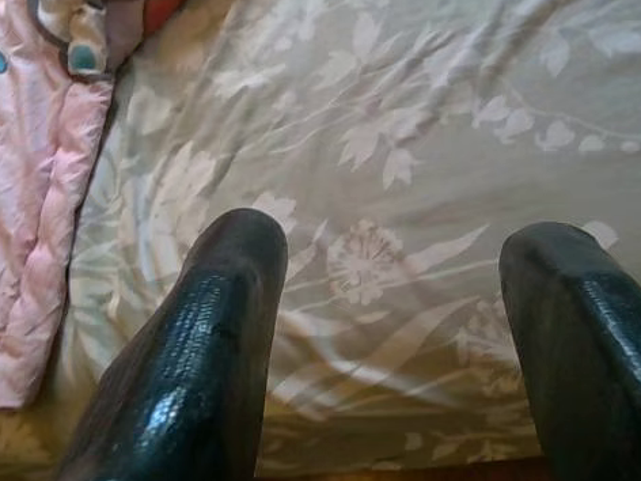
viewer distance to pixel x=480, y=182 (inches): 14.0
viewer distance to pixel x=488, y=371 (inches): 13.2
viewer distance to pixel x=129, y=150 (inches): 19.0
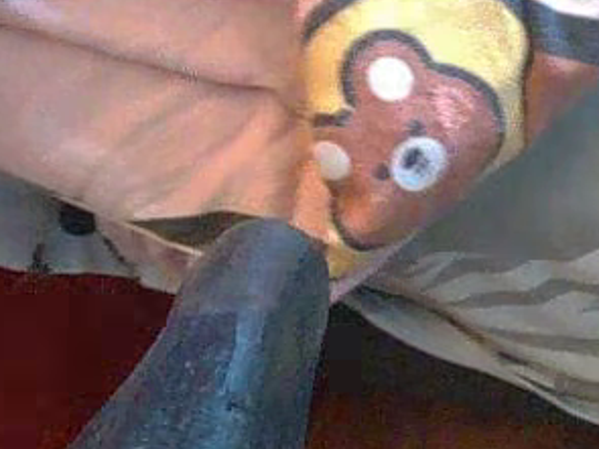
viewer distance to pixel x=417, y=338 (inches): 15.1
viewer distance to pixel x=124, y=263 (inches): 13.6
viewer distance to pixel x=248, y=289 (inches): 3.2
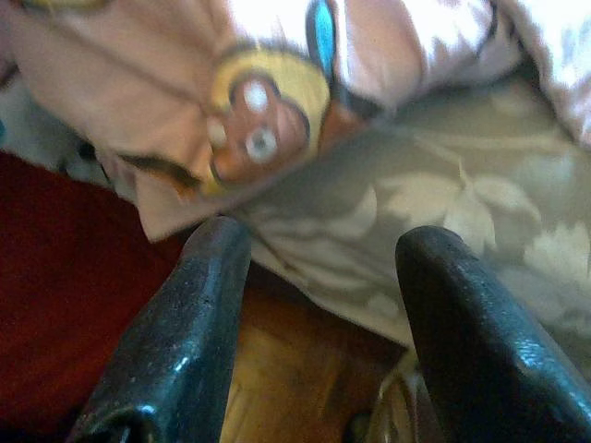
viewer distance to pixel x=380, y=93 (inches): 6.7
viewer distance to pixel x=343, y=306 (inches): 14.9
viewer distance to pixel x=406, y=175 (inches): 8.7
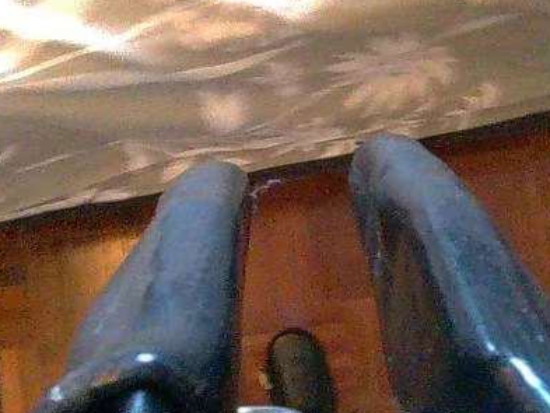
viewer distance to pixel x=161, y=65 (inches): 12.8
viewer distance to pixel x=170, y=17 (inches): 11.7
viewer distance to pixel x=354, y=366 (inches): 27.0
